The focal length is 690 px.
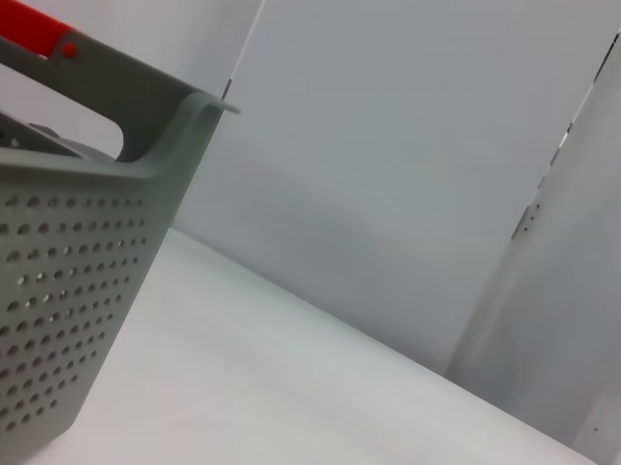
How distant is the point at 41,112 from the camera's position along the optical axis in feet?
2.044

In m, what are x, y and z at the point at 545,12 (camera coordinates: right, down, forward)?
(0.265, -0.248, 0.785)

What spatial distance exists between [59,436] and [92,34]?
381 millimetres

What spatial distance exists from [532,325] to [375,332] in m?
0.184

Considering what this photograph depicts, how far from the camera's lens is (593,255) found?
0.803 metres

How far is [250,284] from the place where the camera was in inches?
31.30

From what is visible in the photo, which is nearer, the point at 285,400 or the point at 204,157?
the point at 285,400

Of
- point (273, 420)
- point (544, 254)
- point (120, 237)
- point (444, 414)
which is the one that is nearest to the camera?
point (120, 237)

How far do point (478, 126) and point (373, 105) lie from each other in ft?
0.413

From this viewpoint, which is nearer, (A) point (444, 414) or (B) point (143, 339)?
(B) point (143, 339)

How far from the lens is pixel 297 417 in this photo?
1.684 ft

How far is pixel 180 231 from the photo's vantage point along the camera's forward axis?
89.3 centimetres

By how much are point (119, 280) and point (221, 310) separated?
35.1cm

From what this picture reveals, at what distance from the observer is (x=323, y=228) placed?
2.817 ft

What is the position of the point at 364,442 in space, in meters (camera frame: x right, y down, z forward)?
(0.040, 0.159, 0.525)

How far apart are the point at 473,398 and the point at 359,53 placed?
42.1cm

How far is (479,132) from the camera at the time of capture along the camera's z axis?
0.810 metres

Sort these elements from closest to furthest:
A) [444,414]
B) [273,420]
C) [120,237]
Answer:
[120,237], [273,420], [444,414]

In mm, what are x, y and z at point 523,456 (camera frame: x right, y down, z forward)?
(199, 210, 657)

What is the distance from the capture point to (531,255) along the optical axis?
2.676 feet

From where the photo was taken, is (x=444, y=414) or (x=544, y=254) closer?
(x=444, y=414)

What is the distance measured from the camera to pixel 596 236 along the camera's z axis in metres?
0.801

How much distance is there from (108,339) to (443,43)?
59.9 centimetres
